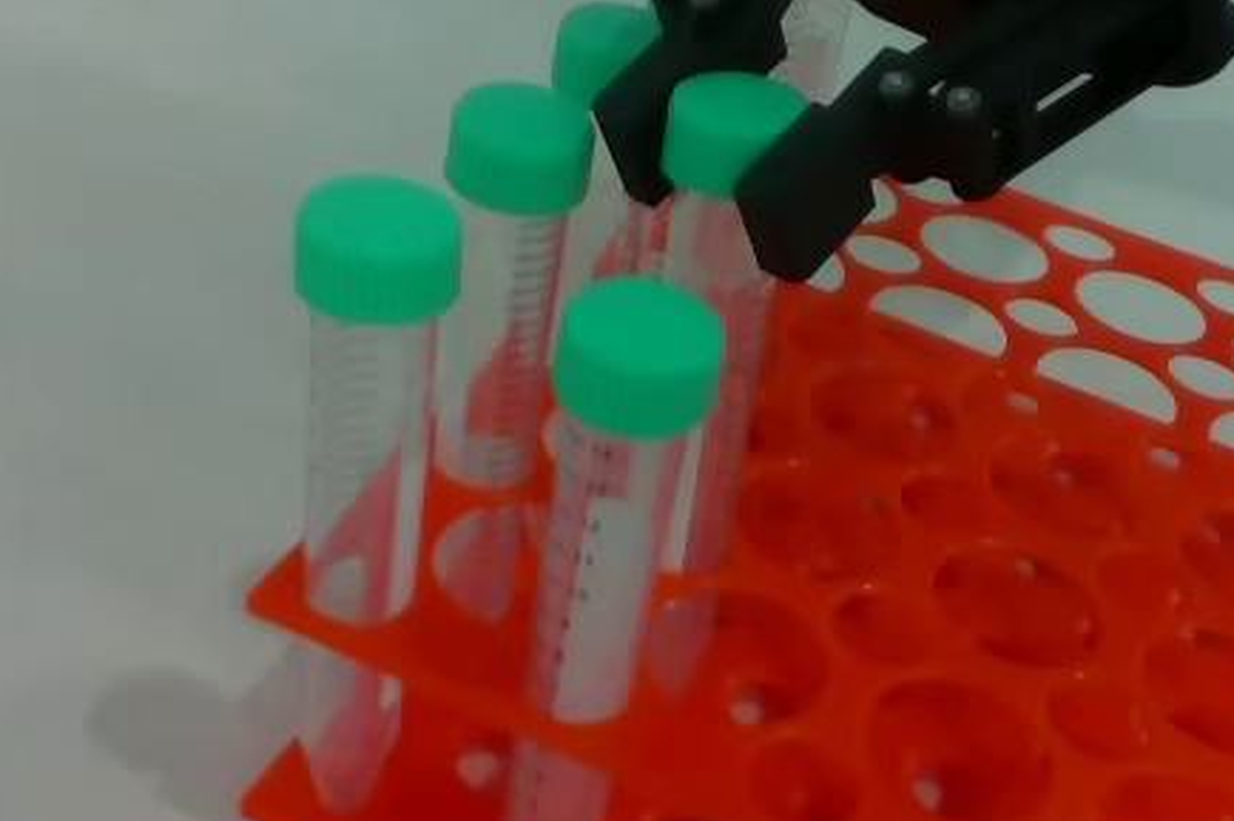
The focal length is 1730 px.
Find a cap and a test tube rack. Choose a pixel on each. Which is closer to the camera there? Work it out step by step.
Cap: pixel (376, 248), depth ≈ 21.4 cm
Test tube rack: pixel (1033, 751), depth ≈ 26.1 cm
Depths: 21.4 < 26.1
Closer: cap
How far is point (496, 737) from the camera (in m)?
0.30
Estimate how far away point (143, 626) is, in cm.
31.2
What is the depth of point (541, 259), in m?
0.26
